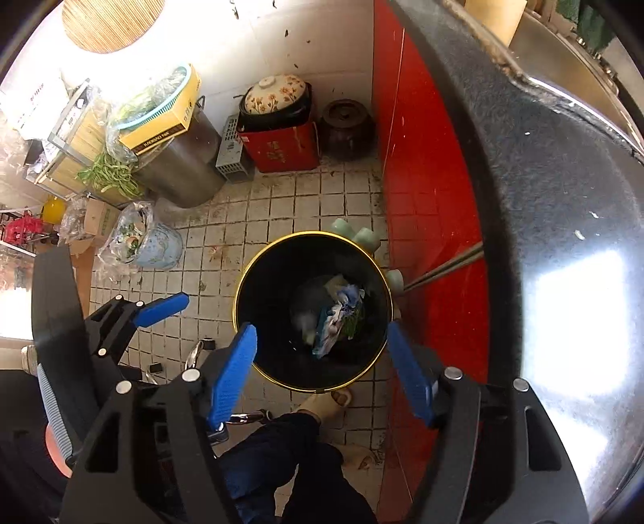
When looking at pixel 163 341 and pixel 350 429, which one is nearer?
pixel 350 429

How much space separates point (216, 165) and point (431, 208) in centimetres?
84.6

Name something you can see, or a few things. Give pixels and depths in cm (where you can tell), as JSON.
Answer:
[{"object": "black countertop", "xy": [543, 202]}, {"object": "steel pot", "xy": [181, 161], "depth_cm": 72.5}]

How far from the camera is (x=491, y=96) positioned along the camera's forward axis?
104 millimetres

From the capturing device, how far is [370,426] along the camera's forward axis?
2.412 ft

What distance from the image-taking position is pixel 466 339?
0.201 meters

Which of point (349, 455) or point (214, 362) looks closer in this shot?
point (214, 362)

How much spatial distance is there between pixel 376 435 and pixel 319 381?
58.7cm

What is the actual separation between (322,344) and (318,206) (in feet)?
1.832

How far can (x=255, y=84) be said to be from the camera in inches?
29.42

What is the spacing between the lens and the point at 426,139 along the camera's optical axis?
0.287 metres

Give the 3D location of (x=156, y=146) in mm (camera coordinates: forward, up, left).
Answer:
(620, 399, 563)

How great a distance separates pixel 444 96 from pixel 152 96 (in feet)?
2.579

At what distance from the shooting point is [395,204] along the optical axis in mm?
591

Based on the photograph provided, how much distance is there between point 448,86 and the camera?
0.115m

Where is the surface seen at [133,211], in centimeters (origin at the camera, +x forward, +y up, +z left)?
(72.8, 20.8, 73.1)

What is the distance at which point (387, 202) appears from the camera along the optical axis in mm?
742

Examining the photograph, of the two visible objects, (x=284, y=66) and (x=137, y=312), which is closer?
(x=137, y=312)
